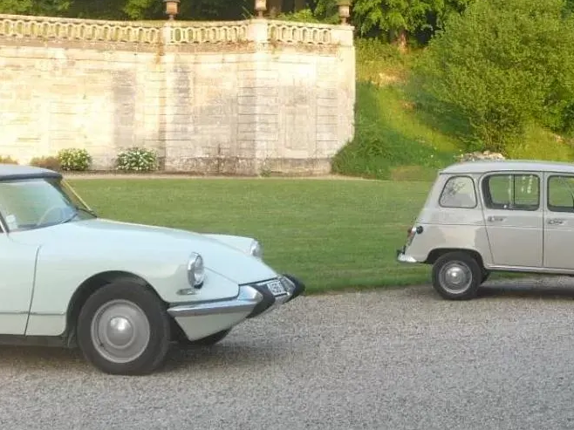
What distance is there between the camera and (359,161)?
39.3 metres

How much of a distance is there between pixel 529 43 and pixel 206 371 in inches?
1194

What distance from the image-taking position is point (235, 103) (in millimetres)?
39626

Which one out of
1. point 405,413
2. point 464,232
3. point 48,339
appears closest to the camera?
point 405,413

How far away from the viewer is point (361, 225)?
69.4 feet

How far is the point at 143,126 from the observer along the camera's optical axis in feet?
135

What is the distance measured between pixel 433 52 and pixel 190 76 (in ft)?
27.6

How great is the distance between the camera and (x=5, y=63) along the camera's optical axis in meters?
39.7

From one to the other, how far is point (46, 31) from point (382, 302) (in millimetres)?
29840

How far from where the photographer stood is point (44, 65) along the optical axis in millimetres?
40108

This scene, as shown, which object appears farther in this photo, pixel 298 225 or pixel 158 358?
pixel 298 225

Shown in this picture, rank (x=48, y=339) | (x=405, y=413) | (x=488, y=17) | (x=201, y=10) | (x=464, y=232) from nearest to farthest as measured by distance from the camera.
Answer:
(x=405, y=413), (x=48, y=339), (x=464, y=232), (x=488, y=17), (x=201, y=10)

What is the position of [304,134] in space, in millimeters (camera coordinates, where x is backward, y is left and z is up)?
(-39556, -585, 2717)

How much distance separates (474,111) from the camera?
37.7 meters

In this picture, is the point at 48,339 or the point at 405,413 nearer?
the point at 405,413

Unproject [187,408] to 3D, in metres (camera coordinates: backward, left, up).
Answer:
(-7.78, 0.65, -1.26)

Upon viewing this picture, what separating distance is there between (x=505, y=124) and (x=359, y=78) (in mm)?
7318

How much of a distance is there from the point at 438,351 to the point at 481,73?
2843cm

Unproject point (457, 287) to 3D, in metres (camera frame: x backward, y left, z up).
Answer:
(-12.92, -1.89, -0.80)

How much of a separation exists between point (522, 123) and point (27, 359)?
30.3 m

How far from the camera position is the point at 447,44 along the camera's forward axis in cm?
3849

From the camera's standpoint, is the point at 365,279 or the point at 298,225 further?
the point at 298,225

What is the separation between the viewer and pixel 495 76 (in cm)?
3698
